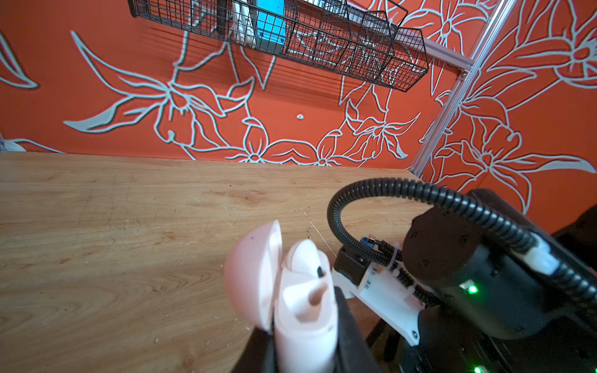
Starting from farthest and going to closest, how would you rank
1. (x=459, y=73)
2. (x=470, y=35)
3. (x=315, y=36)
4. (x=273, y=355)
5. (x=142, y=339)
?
(x=459, y=73)
(x=470, y=35)
(x=315, y=36)
(x=142, y=339)
(x=273, y=355)

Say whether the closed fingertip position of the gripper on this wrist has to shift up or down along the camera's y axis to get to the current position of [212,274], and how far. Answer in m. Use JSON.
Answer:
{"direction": "down", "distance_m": 0.075}

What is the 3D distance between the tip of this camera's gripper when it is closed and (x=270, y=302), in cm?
3.0

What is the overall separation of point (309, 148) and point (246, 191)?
0.27 m

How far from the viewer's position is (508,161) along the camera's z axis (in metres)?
0.66

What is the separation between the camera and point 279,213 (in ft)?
1.46

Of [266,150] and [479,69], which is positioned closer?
[266,150]

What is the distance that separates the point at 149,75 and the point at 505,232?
56.7 centimetres

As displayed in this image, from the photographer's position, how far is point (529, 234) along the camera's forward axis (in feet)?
0.35

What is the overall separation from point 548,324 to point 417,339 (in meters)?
0.10

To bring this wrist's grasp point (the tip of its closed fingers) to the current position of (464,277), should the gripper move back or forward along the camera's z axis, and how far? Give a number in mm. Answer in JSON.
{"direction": "forward", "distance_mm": 23}

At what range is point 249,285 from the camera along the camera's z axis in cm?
7.1

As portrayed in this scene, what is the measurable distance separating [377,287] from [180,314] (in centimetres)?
22.8

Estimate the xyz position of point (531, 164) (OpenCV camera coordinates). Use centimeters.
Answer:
(67.2, -4.2, 61.1)

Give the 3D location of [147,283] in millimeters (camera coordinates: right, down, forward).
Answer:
(-197, 123, 266)

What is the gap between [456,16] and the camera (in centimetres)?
63.0

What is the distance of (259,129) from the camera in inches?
22.35

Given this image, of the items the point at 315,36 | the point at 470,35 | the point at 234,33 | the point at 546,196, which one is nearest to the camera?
the point at 234,33

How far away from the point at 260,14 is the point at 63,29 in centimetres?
33.6

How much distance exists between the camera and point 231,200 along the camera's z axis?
441mm

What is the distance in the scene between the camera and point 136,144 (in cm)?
47.4

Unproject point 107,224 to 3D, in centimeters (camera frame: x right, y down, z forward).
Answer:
(-30.0, 6.4, 32.1)

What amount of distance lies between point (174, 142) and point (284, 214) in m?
0.32

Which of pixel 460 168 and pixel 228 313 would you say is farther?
pixel 460 168

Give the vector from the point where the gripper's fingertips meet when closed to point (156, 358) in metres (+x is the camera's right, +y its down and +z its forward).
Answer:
(-0.147, 0.118, 0.115)

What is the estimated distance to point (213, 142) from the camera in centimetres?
53.6

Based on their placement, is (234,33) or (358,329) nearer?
(358,329)
